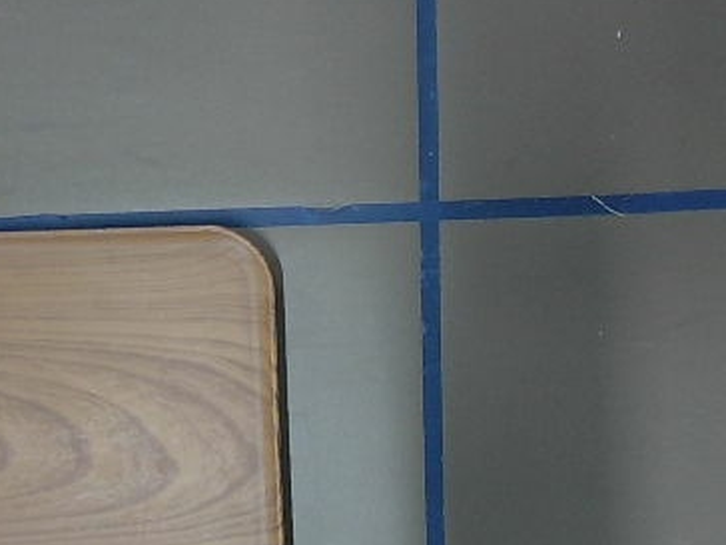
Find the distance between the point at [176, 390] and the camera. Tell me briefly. Close to 48.8 cm.
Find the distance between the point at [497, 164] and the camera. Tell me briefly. Close to 48.1 cm.
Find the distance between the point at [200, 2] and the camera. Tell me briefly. Close to 47.5 cm.
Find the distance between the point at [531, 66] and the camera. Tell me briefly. Close to 47.7 cm.
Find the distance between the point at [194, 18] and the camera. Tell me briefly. Close to 47.6 cm.
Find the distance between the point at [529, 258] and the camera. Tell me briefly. Close to 48.4 cm.
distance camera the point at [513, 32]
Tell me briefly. 47.5 cm from the camera.
